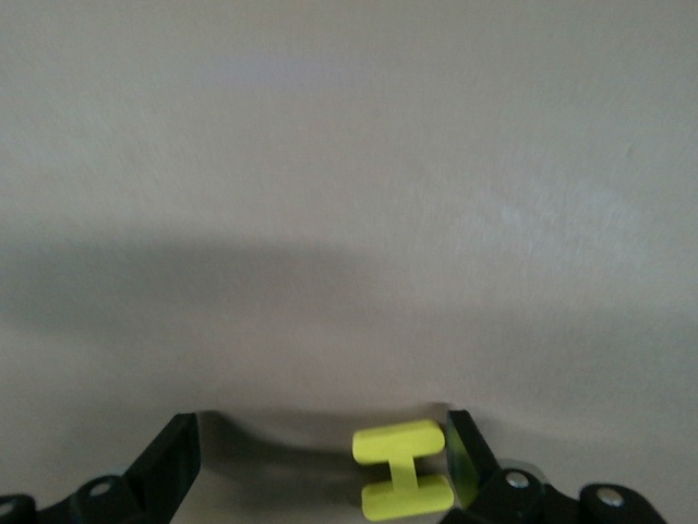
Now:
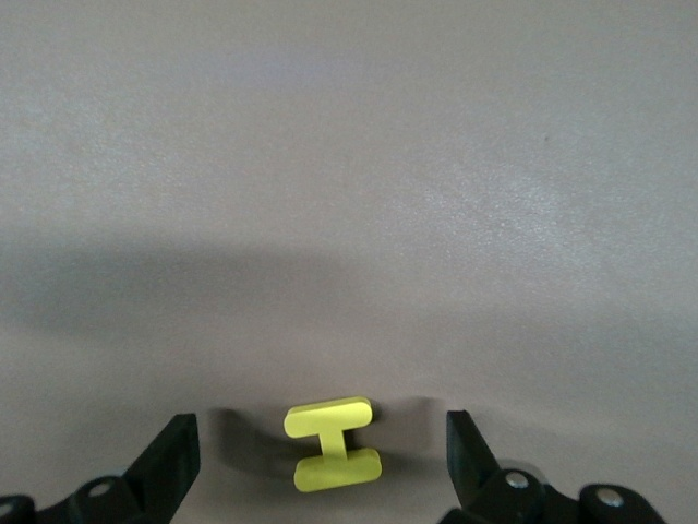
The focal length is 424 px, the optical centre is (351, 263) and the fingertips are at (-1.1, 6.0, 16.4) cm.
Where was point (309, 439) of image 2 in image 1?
[378, 465]
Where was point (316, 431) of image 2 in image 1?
[385, 457]
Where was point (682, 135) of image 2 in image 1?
out of view
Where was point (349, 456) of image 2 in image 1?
[420, 484]
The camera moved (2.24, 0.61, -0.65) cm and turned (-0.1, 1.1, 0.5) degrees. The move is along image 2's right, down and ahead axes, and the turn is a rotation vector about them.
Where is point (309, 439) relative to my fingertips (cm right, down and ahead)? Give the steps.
In image 1: (378, 465)
Lens distortion: small
With the camera's turn undone = (378, 465) rotated by (0.1, -1.1, -0.5) degrees = (372, 464)
Shift in x = 372 - 309 = 63 px
Pixels from centre = 372 - 351 = 21 px
Depth = (focal length × move right - pixels from centre × move ahead) / shift = (424 × 2.24 - 21 × (-0.65)) / 63 = (949.76 - (-13.65)) / 63 = 963.41 / 63 = 15.3 cm
Right of the camera = (x - centre x) × depth / focal length = (309 - 351) × 15.3 / 424 = -1.5 cm
Down from the camera = (y - centre y) × depth / focal length = (439 - 263) × 15.3 / 424 = 6.4 cm
From the fingertips = (right, down, depth) - fingertips = (-1.5, 6.4, 15.3) - (-1.1, 6.0, 16.4) = (-0.4, 0.4, -1.1) cm
Is that point where the fingertips would close? yes
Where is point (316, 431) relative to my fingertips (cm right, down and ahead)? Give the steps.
In image 1: (385, 457)
Lens distortion: small
With the camera's turn undone = (385, 457) rotated by (0.1, -1.1, -0.5) degrees = (378, 456)
Shift in x = 378 - 316 = 62 px
Pixels from centre = 378 - 351 = 27 px
Depth = (focal length × move right - pixels from centre × move ahead) / shift = (424 × 2.24 - 27 × (-0.65)) / 62 = (949.76 - (-17.55)) / 62 = 967.31 / 62 = 15.6 cm
Right of the camera = (x - centre x) × depth / focal length = (316 - 351) × 15.6 / 424 = -1.3 cm
Down from the camera = (y - centre y) × depth / focal length = (431 - 263) × 15.6 / 424 = 6.2 cm
From the fingertips = (right, down, depth) - fingertips = (-1.3, 6.2, 15.6) - (-1.1, 6.0, 16.4) = (-0.2, 0.2, -0.8) cm
Is that point where the fingertips would close? yes
